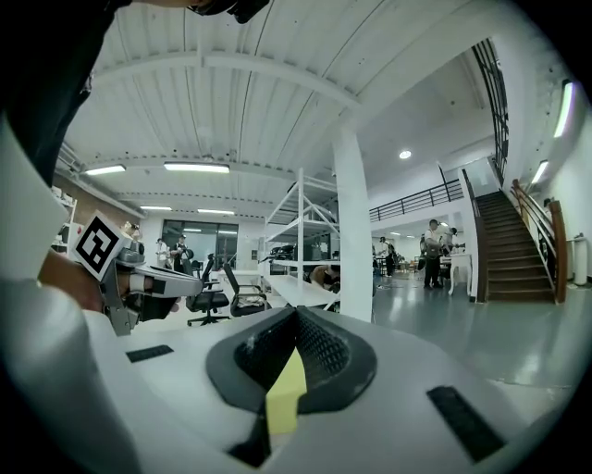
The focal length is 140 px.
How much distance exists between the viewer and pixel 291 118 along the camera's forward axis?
1.560m

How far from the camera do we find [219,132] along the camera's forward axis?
1683 millimetres

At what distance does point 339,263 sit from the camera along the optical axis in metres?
1.430

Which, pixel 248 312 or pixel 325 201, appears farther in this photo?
pixel 325 201

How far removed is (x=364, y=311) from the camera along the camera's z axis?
120.7 centimetres

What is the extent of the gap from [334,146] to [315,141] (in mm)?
607

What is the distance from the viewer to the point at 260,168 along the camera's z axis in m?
2.627

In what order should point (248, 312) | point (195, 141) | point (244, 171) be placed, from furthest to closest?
1. point (244, 171)
2. point (195, 141)
3. point (248, 312)

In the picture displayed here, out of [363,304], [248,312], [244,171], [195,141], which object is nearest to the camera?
[363,304]

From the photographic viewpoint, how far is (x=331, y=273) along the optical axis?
2625mm

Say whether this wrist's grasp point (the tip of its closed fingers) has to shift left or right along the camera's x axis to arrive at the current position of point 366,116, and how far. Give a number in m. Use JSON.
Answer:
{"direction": "right", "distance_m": 0.803}

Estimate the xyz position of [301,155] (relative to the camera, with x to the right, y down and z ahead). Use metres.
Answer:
(0.065, -1.539, 2.326)

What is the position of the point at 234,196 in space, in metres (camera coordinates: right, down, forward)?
(-1.945, -1.319, 4.010)

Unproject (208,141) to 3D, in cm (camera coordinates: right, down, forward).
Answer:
(-146.4, -162.0, 179.8)

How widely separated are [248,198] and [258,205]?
0.484m

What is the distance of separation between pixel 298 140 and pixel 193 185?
3044mm

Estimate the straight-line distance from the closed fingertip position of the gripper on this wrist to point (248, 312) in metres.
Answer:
1.692

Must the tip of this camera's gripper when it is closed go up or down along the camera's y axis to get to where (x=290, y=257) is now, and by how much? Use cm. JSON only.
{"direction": "down", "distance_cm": 23.6}

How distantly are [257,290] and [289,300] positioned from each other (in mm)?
692

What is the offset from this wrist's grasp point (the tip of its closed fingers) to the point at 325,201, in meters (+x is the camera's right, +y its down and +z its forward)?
(0.398, -0.592, 1.814)

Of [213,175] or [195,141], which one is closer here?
[195,141]

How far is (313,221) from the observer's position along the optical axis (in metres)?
1.405

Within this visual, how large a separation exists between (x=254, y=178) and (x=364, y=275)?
3.039 meters

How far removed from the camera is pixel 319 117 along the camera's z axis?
1.519 meters

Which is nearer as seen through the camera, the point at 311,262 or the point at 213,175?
the point at 311,262

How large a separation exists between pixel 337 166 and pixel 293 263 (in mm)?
1224

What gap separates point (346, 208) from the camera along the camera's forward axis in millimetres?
1368
